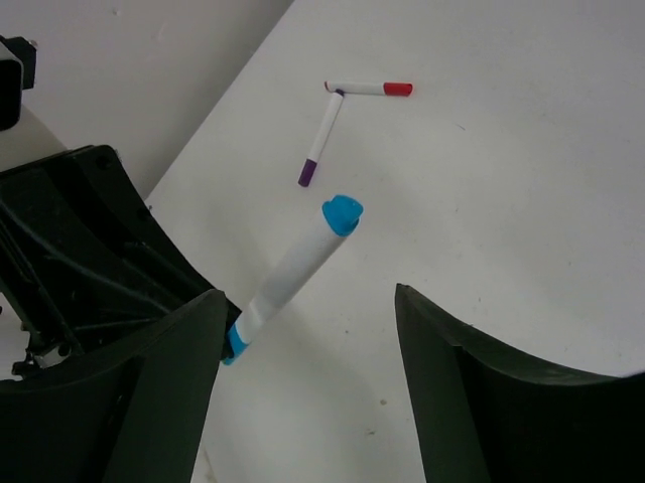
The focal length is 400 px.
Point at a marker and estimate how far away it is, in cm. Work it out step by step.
Pixel: (335, 105)
Endpoints: (302, 185), (340, 90)
Span in pixels = √((340 − 302)² + (185 − 90)²) = 102 px
Physical span ≈ 12.1 cm
Depth = focal length × physical span ÷ span in pixels = 400 × 12.1 ÷ 102 = 47.5 cm
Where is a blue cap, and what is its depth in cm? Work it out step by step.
Pixel: (341, 211)
Endpoints: (329, 226), (355, 200)
Span in pixels = √((355 − 329)² + (226 − 200)²) = 37 px
Physical span ≈ 1.1 cm
Depth = focal length × physical span ÷ span in pixels = 400 × 1.1 ÷ 37 = 11.9 cm
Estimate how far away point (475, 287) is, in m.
0.312
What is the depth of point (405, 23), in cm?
44.5
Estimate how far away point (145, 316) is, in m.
0.189
